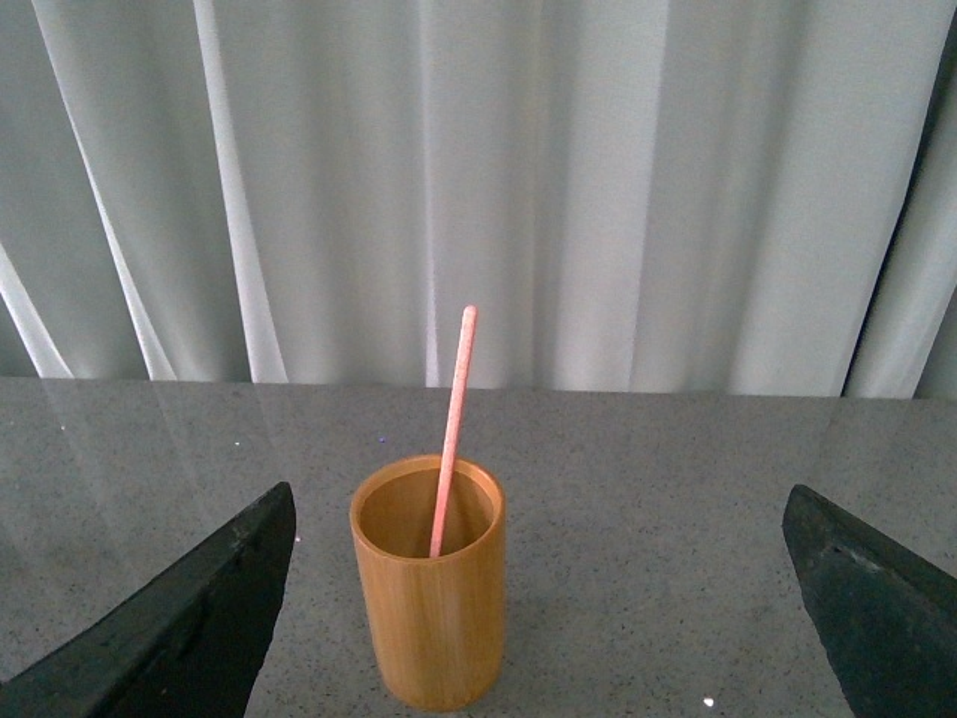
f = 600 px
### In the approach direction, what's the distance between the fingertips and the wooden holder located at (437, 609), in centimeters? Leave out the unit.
12.2

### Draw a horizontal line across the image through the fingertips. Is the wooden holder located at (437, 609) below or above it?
below

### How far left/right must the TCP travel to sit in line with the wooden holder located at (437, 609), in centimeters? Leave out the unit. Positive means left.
2.9

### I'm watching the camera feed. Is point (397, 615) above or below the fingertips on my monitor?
below

